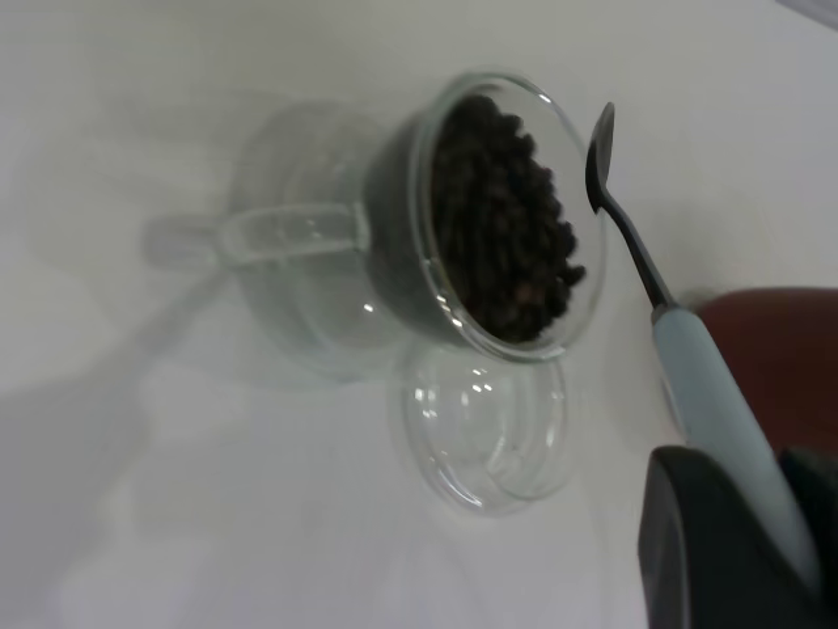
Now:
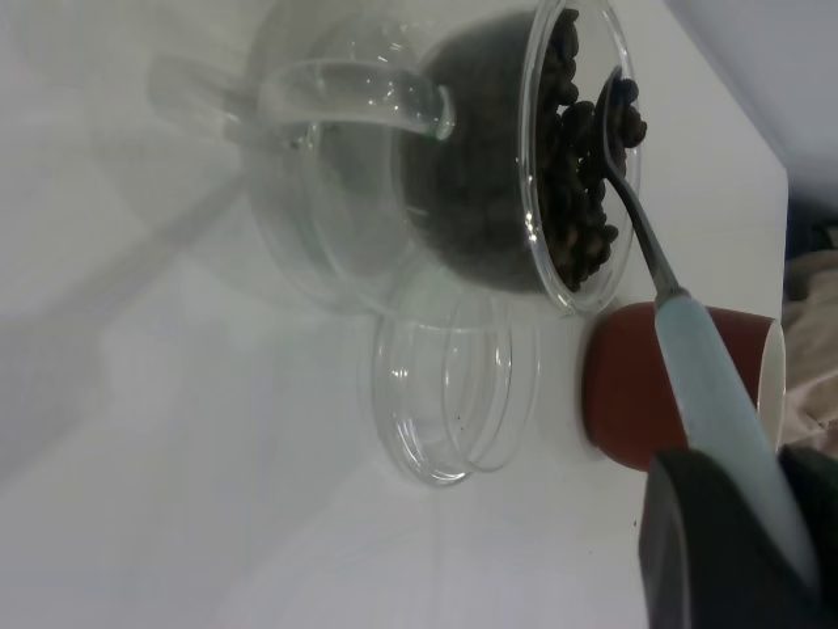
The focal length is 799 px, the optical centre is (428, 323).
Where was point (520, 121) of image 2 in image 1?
[411, 224]
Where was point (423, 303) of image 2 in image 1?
[449, 355]
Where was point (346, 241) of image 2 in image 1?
[353, 321]
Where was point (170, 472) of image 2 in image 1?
[212, 546]
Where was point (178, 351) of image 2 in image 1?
[203, 448]
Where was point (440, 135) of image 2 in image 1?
[362, 245]
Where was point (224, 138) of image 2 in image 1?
[216, 268]
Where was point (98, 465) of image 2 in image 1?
[146, 551]
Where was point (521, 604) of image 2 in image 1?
[628, 614]
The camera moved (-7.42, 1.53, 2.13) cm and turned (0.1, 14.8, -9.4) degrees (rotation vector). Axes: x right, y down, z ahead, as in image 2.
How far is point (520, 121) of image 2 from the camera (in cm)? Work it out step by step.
In image 1: (411, 224)
Lens distortion: small
With the camera's turn undone = (411, 224) rotated by (-0.1, -14.8, 9.4) degrees = (217, 203)
Shift in x = 217 - 520 = -303 px
Pixels from centre = 217 - 428 = -211 px
Depth = (focal length * move right - pixels from centre * move ahead) / shift = (799 * (-7.42) - (-211) * 2.13) / (-303) = (-5928.58 - (-449.43)) / (-303) = -5479.15 / (-303) = 18.1 cm
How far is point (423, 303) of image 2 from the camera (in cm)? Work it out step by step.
In image 1: (449, 355)
Lens distortion: small
With the camera's turn undone = (449, 355) rotated by (-0.1, -14.8, 9.4) degrees = (234, 343)
Shift in x = 234 - 423 = -189 px
Pixels from centre = 234 - 428 = -194 px
Depth = (focal length * move right - pixels from centre * move ahead) / shift = (799 * (-7.42) - (-194) * 2.13) / (-189) = (-5928.58 - (-413.22)) / (-189) = -5515.36 / (-189) = 29.2 cm
